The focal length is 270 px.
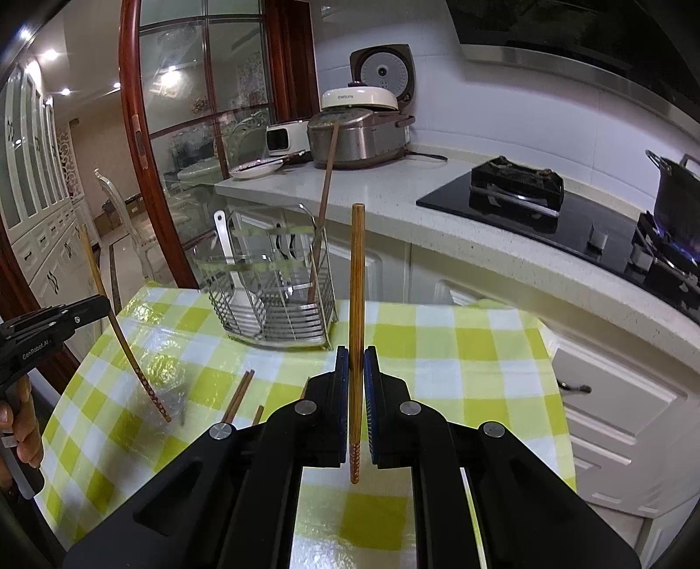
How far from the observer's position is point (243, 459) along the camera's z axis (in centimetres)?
6.1

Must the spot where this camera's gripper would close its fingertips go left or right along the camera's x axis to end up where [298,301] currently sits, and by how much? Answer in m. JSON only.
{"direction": "left", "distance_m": 0.061}

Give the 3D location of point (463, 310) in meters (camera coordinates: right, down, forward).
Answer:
(0.169, 0.032, 0.386)

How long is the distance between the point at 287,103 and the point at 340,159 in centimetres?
66.9

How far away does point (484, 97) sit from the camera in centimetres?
63.5

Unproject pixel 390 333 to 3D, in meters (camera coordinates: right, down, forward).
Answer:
(0.052, 0.060, 0.366)

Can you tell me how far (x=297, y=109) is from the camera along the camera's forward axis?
3.575 ft

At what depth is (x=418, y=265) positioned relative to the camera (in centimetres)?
49.0

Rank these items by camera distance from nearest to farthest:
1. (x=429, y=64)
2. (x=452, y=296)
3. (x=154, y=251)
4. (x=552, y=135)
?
(x=452, y=296)
(x=552, y=135)
(x=429, y=64)
(x=154, y=251)

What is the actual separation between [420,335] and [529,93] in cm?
82.3

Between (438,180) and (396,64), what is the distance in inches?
20.59

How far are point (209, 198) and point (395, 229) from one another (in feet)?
3.08

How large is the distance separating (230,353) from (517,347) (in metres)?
0.41

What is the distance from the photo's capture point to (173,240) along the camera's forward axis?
35.83 inches

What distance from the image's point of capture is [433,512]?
3.9 centimetres

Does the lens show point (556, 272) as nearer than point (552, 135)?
Yes

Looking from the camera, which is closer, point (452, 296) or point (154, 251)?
point (452, 296)

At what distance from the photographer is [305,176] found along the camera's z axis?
73.2 cm

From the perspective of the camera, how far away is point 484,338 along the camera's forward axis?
1.114 feet

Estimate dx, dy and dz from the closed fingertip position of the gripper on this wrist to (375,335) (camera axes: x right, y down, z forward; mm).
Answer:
(31, 27, 235)

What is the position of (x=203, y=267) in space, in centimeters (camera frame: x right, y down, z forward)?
(-16.8, -2.5, 27.2)

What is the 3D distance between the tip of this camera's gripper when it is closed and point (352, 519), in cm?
18.2

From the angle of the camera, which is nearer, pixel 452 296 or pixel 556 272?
pixel 556 272

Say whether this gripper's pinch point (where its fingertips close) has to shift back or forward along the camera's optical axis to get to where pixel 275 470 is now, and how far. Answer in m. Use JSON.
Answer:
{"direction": "back", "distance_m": 0.078}

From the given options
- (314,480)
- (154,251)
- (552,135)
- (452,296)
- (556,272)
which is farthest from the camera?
(154,251)

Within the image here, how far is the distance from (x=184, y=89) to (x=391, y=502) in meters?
1.31

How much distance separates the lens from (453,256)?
0.40 metres
